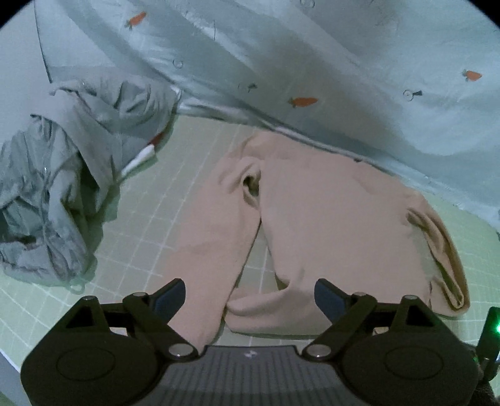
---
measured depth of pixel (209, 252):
33.0 cm
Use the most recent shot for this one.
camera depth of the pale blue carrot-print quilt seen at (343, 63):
36.0 cm
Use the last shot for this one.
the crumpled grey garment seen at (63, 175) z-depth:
23.0 cm
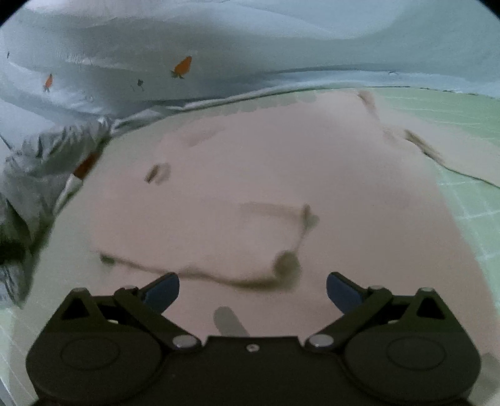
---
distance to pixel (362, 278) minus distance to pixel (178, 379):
11.3 cm
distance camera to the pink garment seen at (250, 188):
24.9 cm
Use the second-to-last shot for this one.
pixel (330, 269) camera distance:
33.5 cm
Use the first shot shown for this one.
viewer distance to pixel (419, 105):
37.7 cm
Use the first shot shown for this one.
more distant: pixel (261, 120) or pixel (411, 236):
Pixel (261, 120)
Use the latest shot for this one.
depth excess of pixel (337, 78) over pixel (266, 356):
33.8 cm
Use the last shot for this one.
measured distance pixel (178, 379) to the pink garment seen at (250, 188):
21.9 cm
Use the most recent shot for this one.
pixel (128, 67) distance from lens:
37.4 cm
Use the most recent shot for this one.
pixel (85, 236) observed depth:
28.5 cm
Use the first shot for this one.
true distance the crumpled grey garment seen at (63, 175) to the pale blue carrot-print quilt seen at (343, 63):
52.8 cm
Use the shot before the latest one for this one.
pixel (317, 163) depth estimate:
49.9 cm
